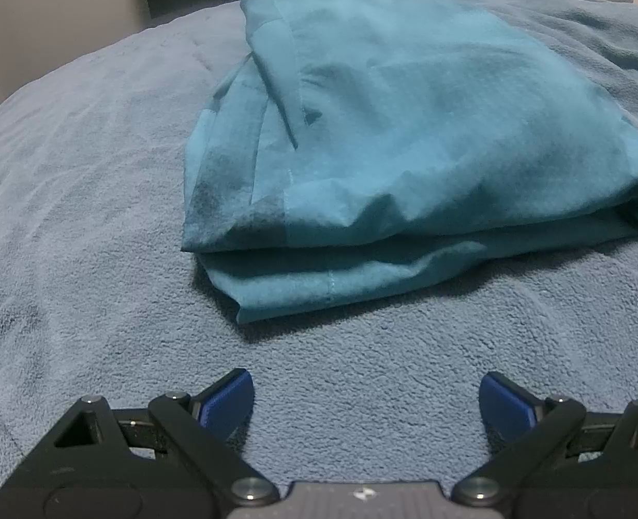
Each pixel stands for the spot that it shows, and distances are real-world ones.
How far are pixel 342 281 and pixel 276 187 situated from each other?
0.226 ft

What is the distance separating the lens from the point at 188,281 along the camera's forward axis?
0.668 feet

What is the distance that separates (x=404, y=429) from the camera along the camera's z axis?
14.0cm

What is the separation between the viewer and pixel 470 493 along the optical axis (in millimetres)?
53

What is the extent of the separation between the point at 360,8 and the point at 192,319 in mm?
278

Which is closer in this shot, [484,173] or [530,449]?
[530,449]

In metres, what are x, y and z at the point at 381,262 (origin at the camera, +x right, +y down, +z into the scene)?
(0.028, 0.001, 0.169)

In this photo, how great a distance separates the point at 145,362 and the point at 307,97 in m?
0.183

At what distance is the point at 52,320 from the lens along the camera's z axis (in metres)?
0.198

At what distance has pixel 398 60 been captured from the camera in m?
0.221

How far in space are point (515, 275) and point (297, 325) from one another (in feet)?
0.371

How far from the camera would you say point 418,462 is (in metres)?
0.130

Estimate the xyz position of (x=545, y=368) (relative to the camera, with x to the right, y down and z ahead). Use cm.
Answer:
(10.1, 4.8, 14.4)

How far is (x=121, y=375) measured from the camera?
0.170 m

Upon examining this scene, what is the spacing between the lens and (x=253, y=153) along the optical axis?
22.2cm

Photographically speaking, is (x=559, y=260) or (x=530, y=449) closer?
(x=530, y=449)
